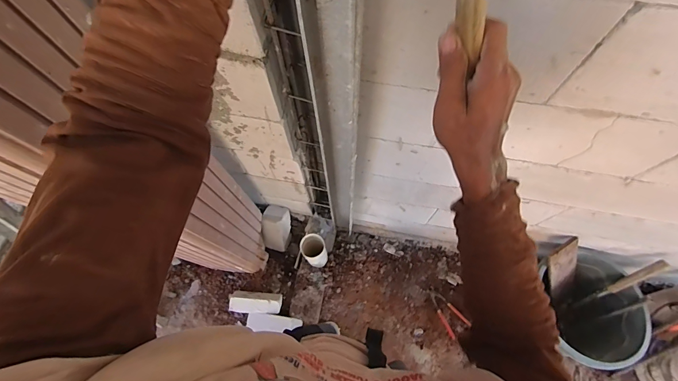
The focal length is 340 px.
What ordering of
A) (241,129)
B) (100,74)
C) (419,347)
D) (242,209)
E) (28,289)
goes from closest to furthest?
(28,289)
(100,74)
(241,129)
(242,209)
(419,347)

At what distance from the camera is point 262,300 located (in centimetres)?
135.6

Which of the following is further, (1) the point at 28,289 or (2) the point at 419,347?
(2) the point at 419,347

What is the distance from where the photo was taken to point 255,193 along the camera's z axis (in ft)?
4.582

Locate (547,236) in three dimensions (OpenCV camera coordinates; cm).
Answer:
(71.3, 15.8, 119.5)

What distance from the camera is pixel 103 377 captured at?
200 mm

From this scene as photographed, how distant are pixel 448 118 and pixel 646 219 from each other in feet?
3.059

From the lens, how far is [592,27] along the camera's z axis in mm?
431

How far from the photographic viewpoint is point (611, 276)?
1.237m

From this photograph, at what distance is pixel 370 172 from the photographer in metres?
0.980

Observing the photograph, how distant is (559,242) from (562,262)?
6.9cm

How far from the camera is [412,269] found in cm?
155.4

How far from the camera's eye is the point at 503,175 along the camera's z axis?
13.44 inches

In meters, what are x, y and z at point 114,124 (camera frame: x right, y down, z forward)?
(-0.158, -0.046, 0.240)

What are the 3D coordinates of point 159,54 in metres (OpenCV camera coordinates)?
(-0.122, -0.092, 0.232)

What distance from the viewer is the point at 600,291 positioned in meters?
1.255

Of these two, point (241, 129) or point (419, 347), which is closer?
point (241, 129)

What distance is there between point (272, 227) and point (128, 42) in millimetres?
1278

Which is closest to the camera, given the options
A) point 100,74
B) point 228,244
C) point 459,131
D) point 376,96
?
point 100,74

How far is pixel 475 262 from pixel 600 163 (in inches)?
20.59

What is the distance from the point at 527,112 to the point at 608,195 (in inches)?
16.07

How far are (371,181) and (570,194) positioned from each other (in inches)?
20.09

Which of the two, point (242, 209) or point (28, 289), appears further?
point (242, 209)
